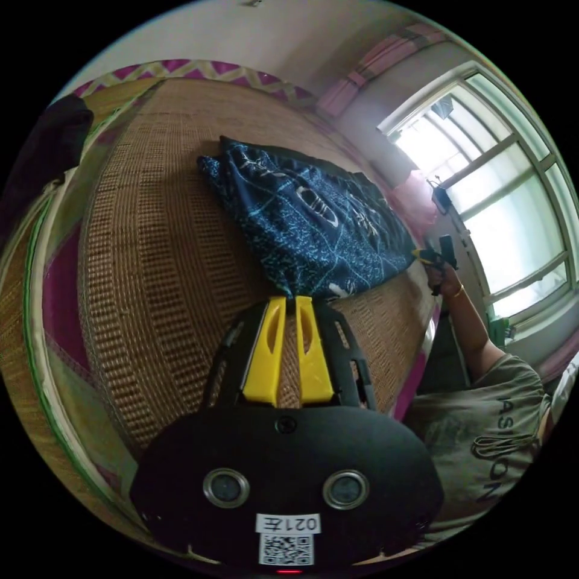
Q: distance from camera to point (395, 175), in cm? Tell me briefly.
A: Depth: 121.2 cm.
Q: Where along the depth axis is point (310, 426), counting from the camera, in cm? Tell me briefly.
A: Looks like 4.6 cm.
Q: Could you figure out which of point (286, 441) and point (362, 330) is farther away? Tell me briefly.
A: Point (362, 330), it's more distant.
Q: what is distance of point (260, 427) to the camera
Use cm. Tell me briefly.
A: Somewhere near 4.5 cm.
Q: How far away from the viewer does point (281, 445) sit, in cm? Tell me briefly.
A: It's roughly 4.0 cm from the lens.
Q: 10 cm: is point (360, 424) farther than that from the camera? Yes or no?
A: no
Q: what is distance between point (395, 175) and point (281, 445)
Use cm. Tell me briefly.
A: Somewhere around 191.1 cm.
